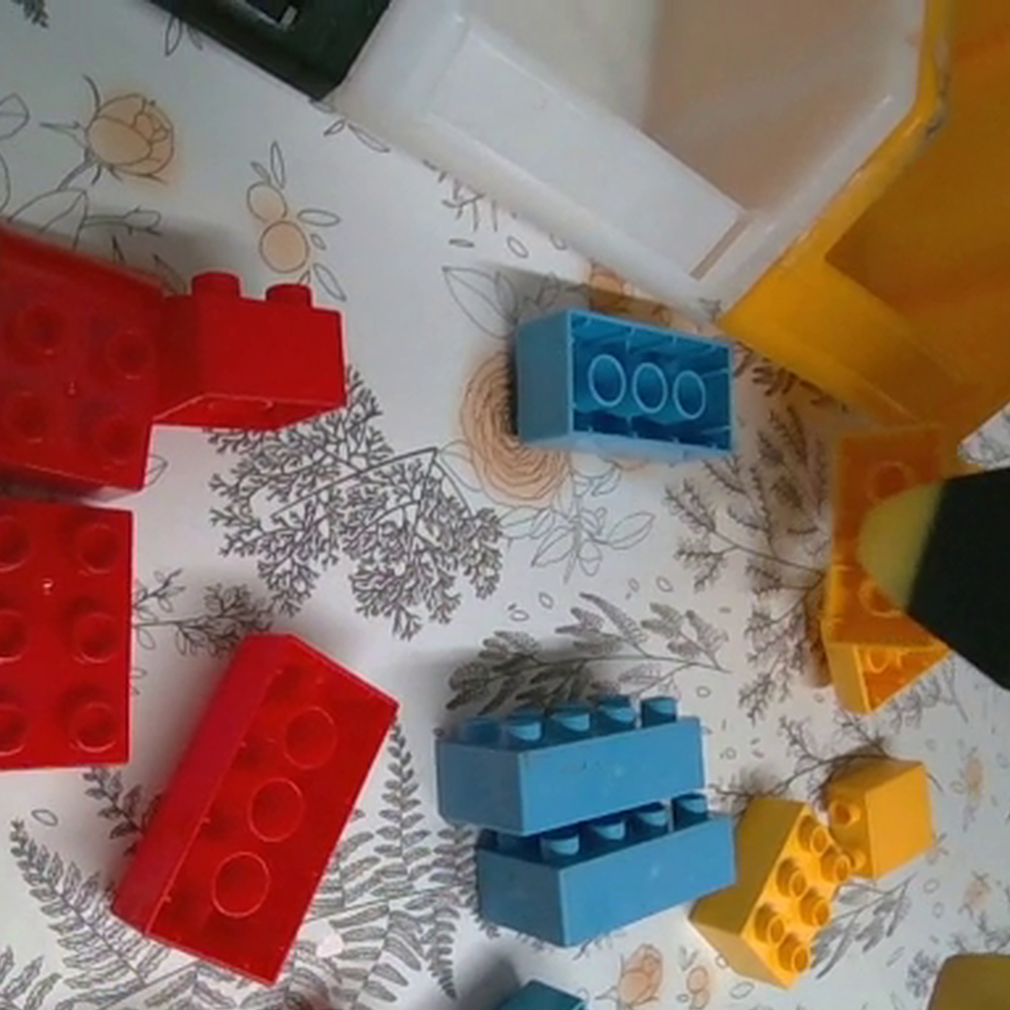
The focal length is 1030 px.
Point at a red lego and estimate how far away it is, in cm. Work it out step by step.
Pixel: (251, 814)
Opposite edges: (187, 951), (327, 662)
Size in pixels = √((327 − 187)² + (951 − 662)²) = 321 px
True size ≈ 6.3 cm
Depth = focal length × true size ÷ size in pixels = 1030 × 6.3 ÷ 321 = 20.2 cm
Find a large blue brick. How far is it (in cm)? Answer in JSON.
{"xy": [522, 774], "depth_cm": 23.1}
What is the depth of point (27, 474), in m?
0.19
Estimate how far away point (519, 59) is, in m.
0.21
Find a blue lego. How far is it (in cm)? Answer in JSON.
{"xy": [608, 387], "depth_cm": 26.6}
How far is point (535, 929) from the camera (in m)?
0.25
